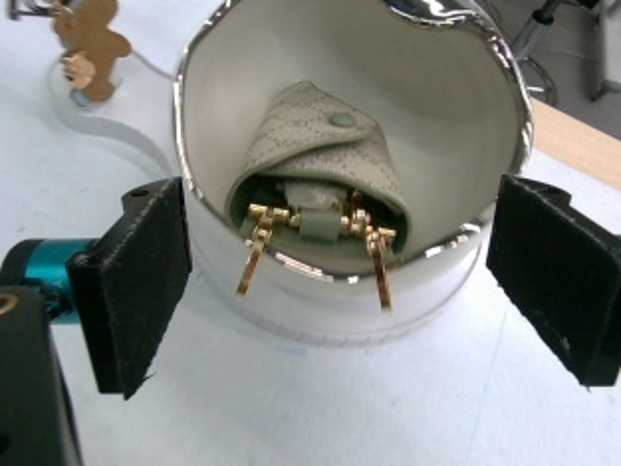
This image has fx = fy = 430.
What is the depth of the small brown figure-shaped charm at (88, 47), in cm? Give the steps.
True span ≈ 3.0 cm
Edges: (64, 54), (124, 39)
Apparent span = sqrt((124 - 64)^2 + (54 - 39)^2) = 62 px
Depth = focal length * true span / apparent span = 430 * 3.0 / 62 = 20.8 cm
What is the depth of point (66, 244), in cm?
8.3
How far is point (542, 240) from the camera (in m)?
0.091
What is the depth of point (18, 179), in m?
0.216
